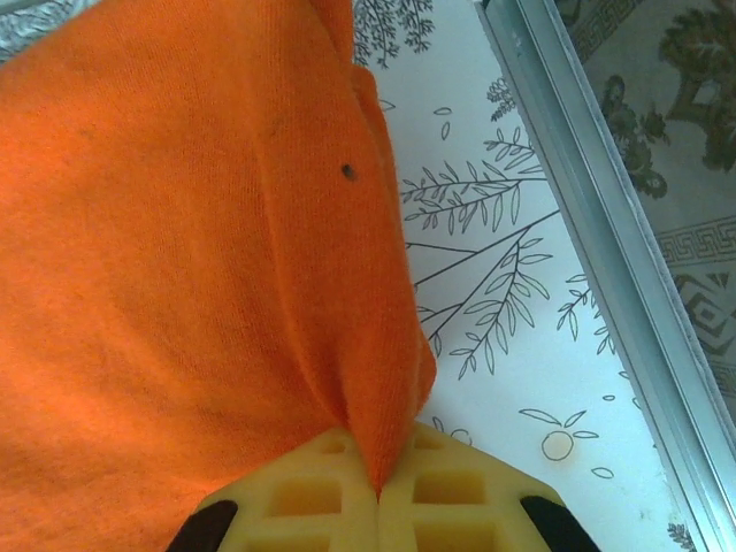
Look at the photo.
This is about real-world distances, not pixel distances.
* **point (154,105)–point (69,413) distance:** 0.078 metres
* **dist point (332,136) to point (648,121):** 0.122 metres
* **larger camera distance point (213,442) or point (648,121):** Point (648,121)
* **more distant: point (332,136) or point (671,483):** Point (671,483)
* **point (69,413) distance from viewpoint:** 0.109 metres
